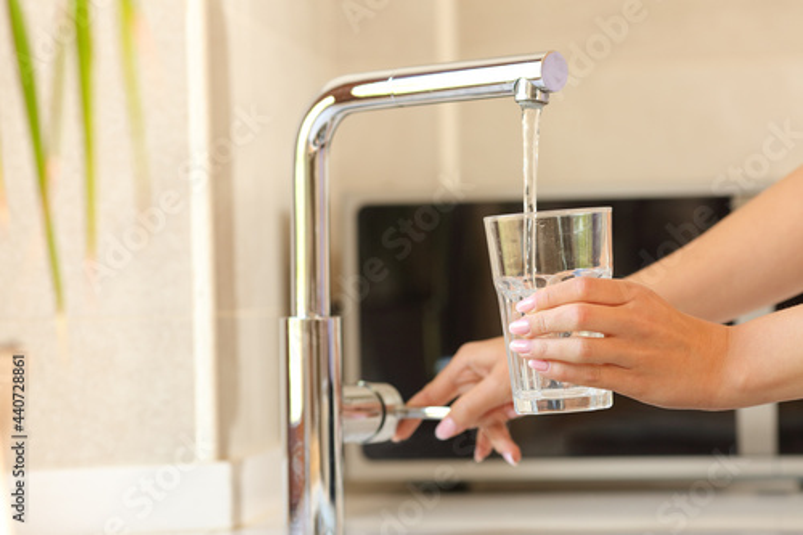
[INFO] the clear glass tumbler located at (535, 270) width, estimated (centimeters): 6.7
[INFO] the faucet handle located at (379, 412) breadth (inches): 1.6
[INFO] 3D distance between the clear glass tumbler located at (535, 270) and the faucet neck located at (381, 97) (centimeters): 18.6
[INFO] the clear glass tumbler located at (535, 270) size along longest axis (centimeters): 12.1
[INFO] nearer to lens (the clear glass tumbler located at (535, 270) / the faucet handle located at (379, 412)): clear glass tumbler
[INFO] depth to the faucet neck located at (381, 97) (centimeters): 108.3
